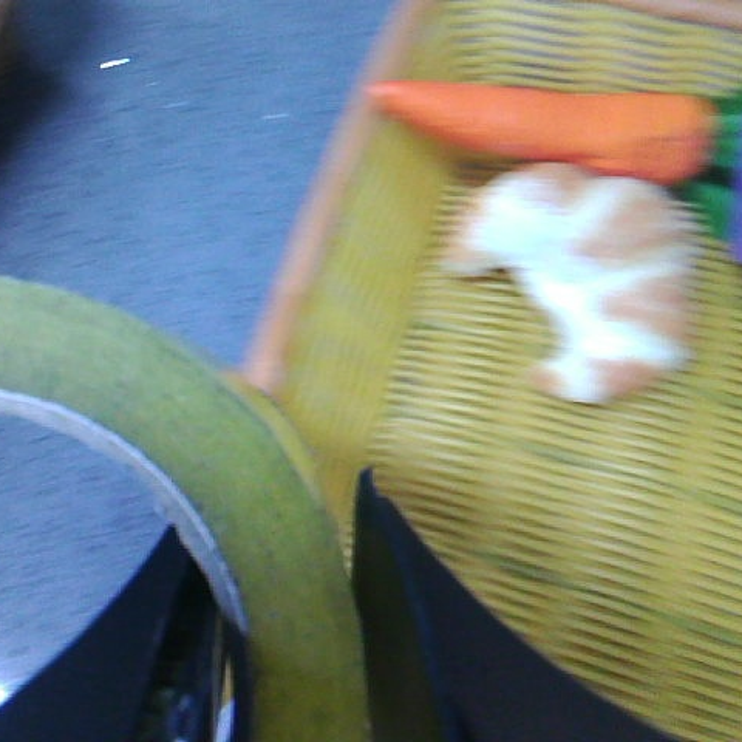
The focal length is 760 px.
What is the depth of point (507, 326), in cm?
32.7
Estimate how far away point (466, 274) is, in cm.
32.2
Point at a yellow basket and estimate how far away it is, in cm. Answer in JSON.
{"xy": [608, 526], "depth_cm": 29.6}
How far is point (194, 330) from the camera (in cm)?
34.7
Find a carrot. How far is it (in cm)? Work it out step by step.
Position in the image: (639, 135)
Endpoints: (382, 110), (711, 143)
Span in pixels = √((711 − 382)² + (143 − 110)²) = 331 px
Physical span ≈ 13.7 cm
Distance from the camera = focal length × physical span ÷ span in pixels = 760 × 13.7 ÷ 331 = 31.5 cm
